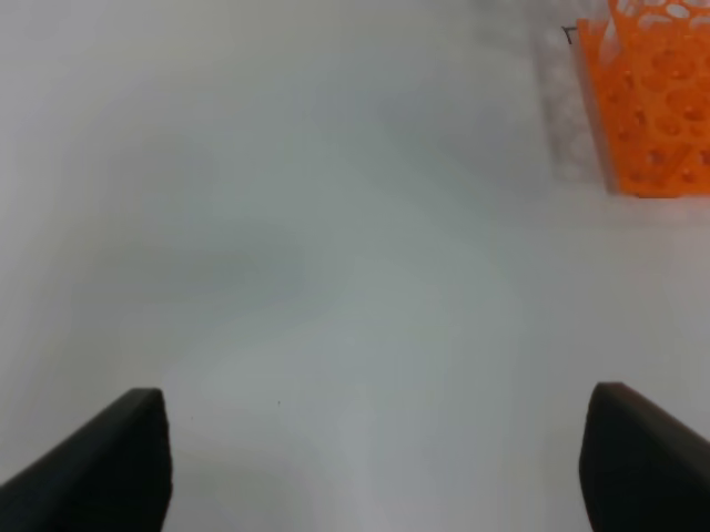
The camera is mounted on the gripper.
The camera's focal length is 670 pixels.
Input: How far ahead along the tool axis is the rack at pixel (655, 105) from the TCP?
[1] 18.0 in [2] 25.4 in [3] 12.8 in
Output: 3
